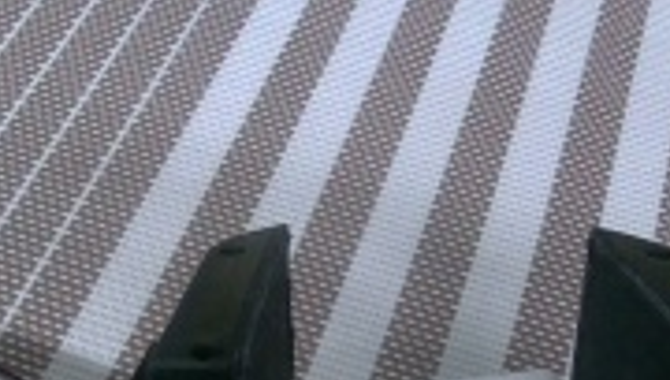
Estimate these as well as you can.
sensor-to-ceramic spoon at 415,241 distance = not visible
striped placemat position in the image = 128,54
